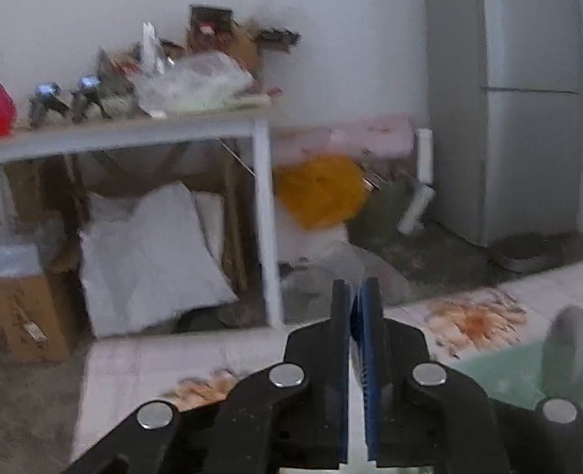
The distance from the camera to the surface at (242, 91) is 0.906 m.
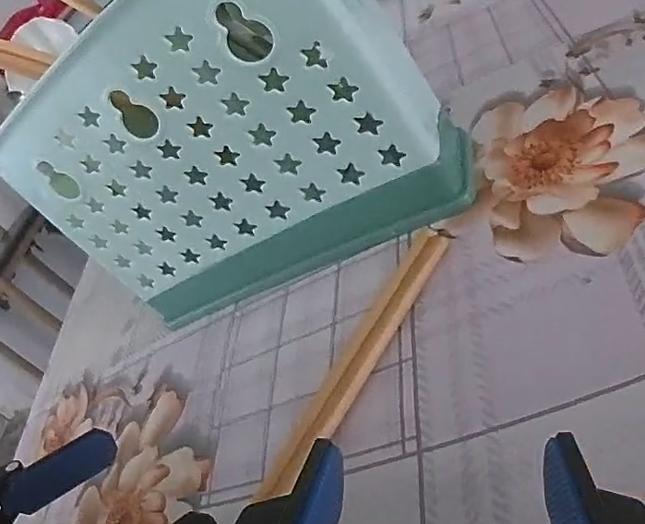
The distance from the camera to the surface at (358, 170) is 0.219 m.
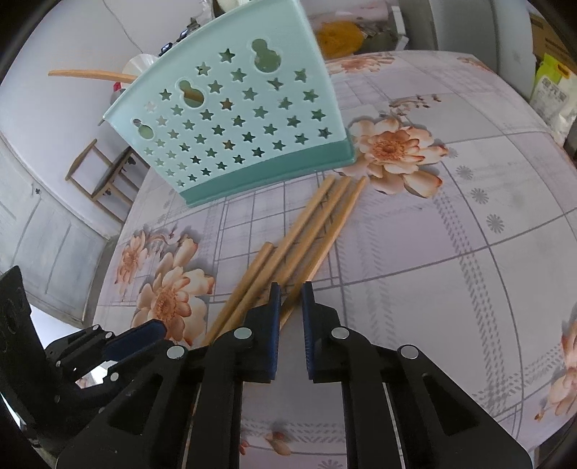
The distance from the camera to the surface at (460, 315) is 0.089 m.
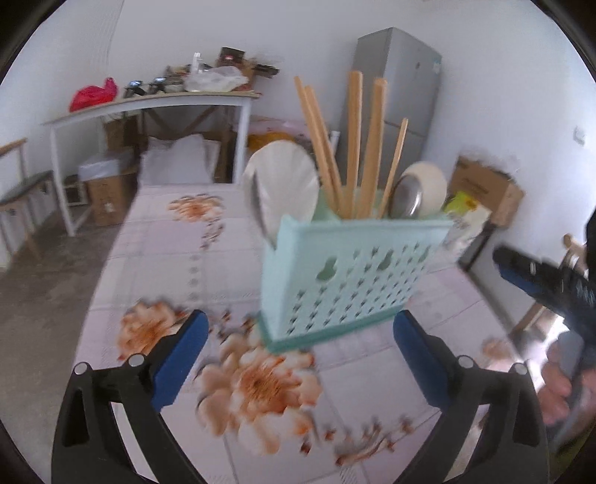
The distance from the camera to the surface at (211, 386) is 0.166 m.
